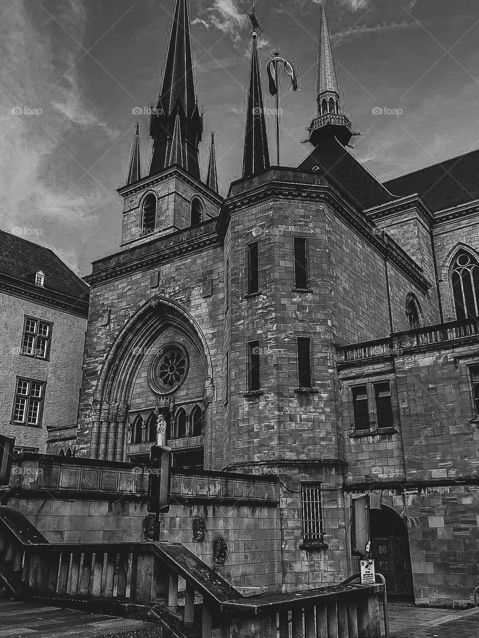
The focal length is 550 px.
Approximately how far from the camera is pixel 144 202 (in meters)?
36.9

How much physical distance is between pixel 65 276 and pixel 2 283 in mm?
6323

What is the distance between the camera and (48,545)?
7.77 metres

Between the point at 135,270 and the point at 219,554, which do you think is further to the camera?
the point at 135,270

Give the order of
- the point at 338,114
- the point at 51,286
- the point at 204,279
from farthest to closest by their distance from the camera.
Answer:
the point at 338,114 > the point at 51,286 > the point at 204,279

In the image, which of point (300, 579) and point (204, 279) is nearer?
point (300, 579)

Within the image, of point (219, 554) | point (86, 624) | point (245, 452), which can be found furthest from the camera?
point (245, 452)

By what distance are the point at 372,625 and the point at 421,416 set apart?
11.0 m

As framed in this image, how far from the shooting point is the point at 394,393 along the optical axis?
60.6 ft

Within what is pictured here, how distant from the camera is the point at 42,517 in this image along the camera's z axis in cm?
1170

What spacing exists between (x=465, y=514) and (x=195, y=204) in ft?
88.8

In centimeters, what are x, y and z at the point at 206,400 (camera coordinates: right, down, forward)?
(-131, 326, 2232)

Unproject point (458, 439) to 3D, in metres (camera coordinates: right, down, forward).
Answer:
(6.66, 3.65, 16.64)

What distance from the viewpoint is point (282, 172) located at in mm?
21257

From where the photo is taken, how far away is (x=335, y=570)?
1717cm

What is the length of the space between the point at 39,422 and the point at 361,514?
22549mm

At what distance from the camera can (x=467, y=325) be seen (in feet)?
57.0

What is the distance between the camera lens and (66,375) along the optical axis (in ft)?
106

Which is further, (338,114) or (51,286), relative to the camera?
(338,114)

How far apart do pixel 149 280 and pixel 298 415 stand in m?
11.5

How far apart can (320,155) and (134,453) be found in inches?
1052

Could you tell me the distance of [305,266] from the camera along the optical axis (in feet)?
67.6

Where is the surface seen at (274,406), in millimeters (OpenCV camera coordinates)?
(1178, 2913, 18506)
